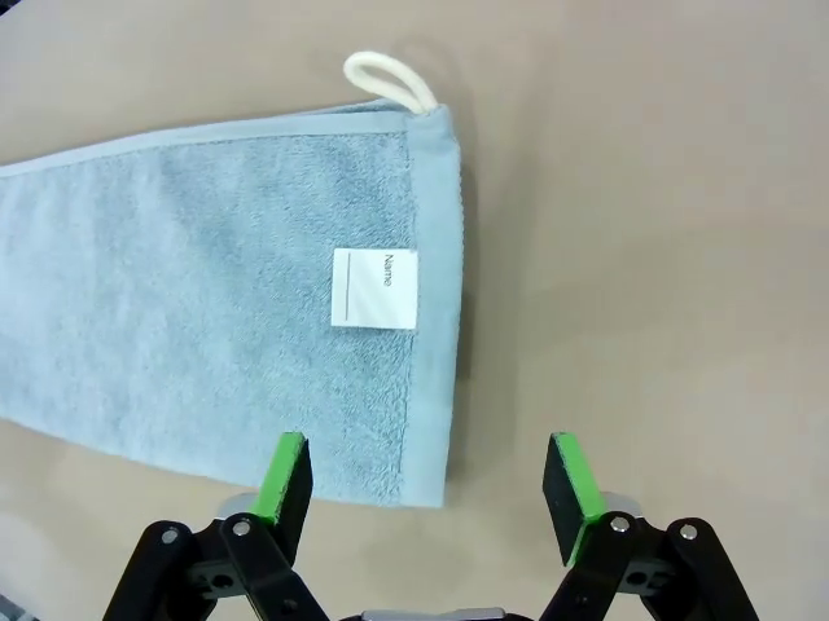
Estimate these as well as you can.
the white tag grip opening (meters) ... 0.035
